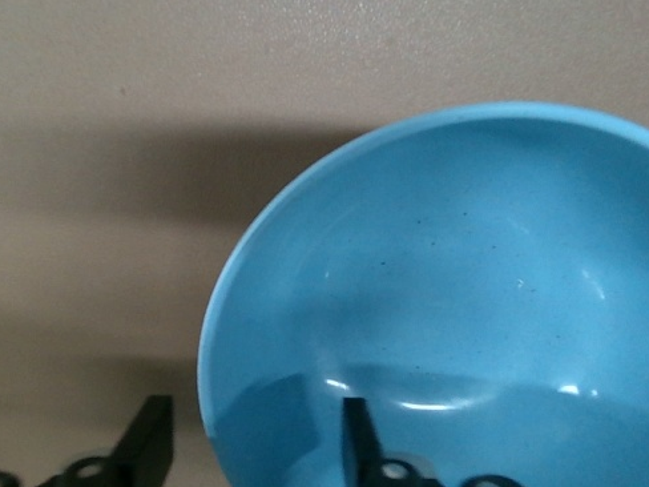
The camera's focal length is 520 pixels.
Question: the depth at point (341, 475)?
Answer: Somewhere near 15.8 centimeters.

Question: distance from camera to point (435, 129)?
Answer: Roughly 11.0 centimeters.

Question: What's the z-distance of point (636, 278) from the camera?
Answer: It's roughly 14.6 centimeters from the lens.

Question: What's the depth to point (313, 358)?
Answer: It's 17.0 centimeters away.

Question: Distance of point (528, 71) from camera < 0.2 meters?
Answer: Yes

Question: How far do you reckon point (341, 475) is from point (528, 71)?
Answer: They're about 13.3 centimeters apart.

